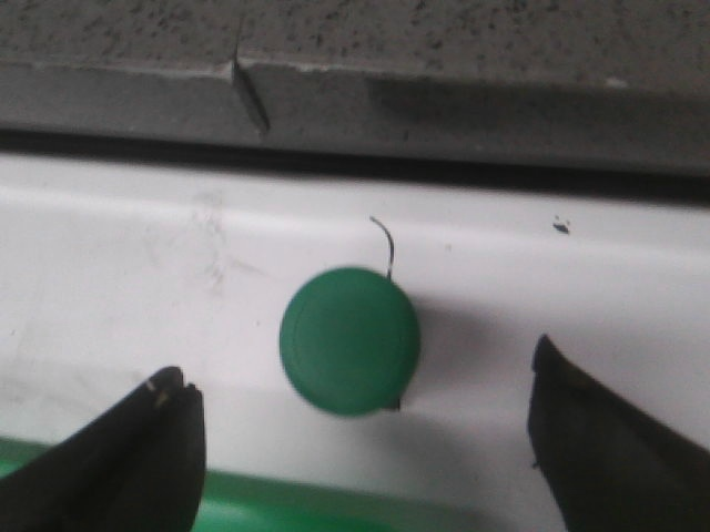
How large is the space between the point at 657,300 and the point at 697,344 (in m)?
0.02

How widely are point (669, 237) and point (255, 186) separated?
17.0 cm

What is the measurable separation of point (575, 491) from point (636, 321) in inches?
5.37

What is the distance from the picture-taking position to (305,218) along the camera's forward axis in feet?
0.76

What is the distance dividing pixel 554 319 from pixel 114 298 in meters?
0.18

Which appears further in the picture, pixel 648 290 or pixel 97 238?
pixel 97 238

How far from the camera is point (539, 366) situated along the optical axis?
0.358ft

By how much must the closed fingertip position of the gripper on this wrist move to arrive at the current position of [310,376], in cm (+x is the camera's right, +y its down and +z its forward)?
(-1.4, 0.0, 2.6)

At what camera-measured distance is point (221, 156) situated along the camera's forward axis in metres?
0.24

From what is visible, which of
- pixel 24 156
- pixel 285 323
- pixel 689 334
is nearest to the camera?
pixel 285 323

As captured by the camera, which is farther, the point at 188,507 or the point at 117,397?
the point at 117,397

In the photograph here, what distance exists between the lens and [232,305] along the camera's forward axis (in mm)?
225

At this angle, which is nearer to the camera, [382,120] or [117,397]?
[382,120]

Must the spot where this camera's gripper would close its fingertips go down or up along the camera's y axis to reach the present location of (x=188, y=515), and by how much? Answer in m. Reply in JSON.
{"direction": "down", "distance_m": 0.021}

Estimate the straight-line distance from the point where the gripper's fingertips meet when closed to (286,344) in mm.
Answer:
37

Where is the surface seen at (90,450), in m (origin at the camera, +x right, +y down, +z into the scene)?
(-0.038, 0.029, 0.081)

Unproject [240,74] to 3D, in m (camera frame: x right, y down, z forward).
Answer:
(-0.030, -0.049, 0.149)

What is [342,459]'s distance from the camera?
199 millimetres

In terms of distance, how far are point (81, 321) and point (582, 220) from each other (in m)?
0.21

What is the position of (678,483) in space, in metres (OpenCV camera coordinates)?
(0.041, 0.029, 0.069)

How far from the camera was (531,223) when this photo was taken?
224mm

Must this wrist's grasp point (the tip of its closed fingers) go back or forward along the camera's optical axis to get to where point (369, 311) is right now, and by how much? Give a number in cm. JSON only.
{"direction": "forward", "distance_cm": 2.9}

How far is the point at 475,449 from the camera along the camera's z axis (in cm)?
20.1

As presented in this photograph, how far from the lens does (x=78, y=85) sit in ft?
0.52

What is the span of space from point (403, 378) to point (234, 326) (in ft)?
0.33

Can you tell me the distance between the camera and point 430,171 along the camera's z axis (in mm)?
234

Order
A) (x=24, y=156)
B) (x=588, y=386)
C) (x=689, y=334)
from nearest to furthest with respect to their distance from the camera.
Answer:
(x=588, y=386)
(x=689, y=334)
(x=24, y=156)
